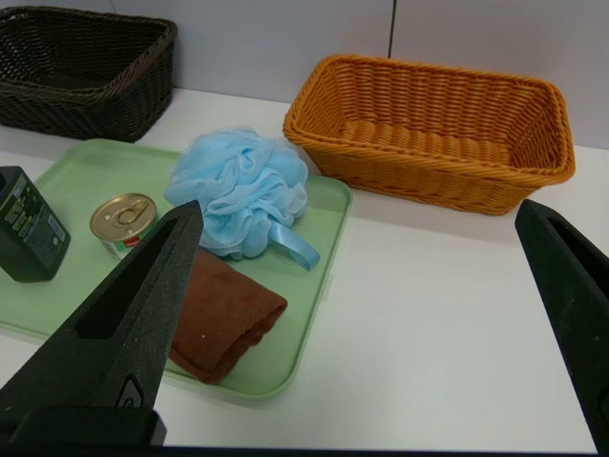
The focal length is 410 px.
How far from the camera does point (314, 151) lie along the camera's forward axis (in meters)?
0.424

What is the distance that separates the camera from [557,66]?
0.466m

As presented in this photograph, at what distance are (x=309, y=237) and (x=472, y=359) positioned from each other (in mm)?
196

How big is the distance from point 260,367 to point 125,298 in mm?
279

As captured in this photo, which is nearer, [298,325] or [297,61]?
[298,325]

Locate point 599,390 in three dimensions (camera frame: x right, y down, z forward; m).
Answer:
(0.057, 0.031, 0.076)

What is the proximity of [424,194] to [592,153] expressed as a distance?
0.831ft

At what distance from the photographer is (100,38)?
0.619m

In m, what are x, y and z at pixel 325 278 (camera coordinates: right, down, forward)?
(0.020, 0.049, 0.397)

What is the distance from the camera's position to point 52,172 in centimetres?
52.1

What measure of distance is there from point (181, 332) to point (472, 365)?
239mm

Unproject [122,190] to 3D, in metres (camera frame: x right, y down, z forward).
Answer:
(-0.217, -0.045, 0.501)

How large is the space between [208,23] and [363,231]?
0.368 m

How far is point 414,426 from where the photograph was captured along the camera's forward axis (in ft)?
1.017

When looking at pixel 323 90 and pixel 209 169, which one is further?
pixel 323 90

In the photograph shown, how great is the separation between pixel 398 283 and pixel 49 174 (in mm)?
439

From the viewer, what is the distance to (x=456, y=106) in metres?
0.516

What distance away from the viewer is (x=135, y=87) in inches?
20.28

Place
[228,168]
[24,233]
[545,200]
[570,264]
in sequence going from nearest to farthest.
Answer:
[570,264] < [228,168] < [24,233] < [545,200]

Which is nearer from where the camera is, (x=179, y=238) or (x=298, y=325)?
(x=179, y=238)

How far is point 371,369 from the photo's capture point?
13.42 inches

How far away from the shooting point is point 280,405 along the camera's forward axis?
0.326 metres

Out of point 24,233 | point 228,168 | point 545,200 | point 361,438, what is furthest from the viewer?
point 545,200
